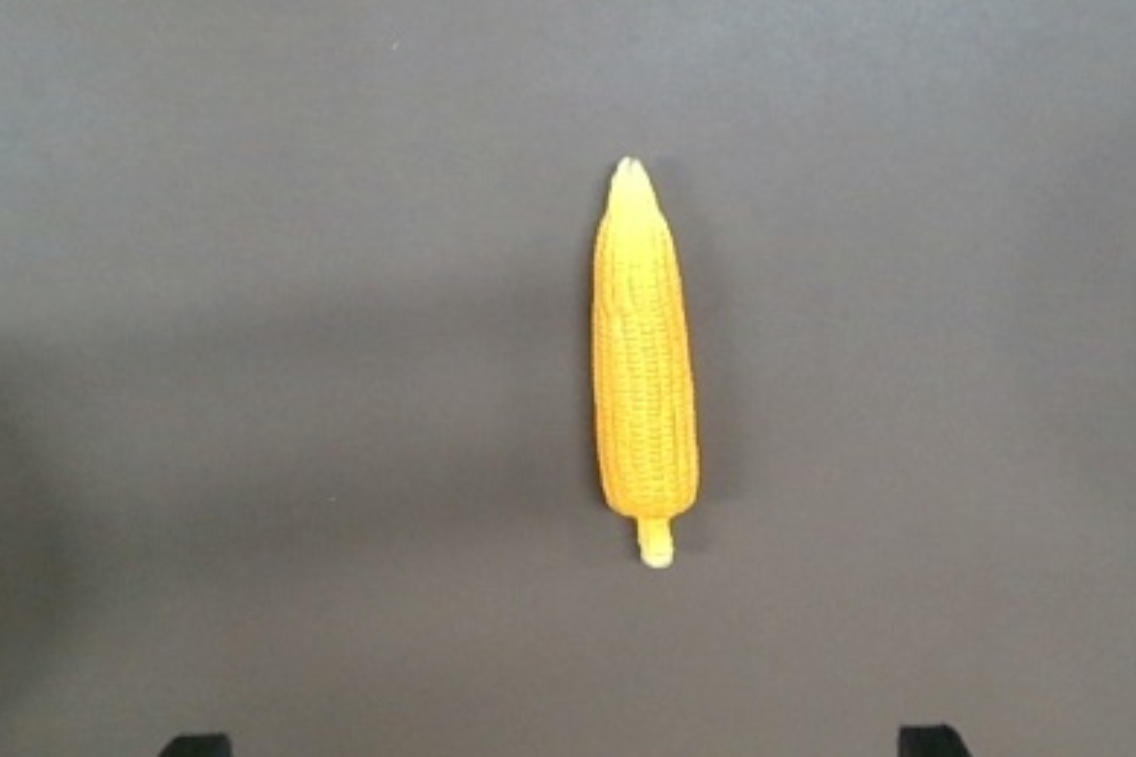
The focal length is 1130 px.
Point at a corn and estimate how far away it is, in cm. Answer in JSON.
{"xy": [645, 362], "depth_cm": 54.7}
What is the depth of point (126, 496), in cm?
60.7
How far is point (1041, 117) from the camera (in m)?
0.563
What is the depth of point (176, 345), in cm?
59.1
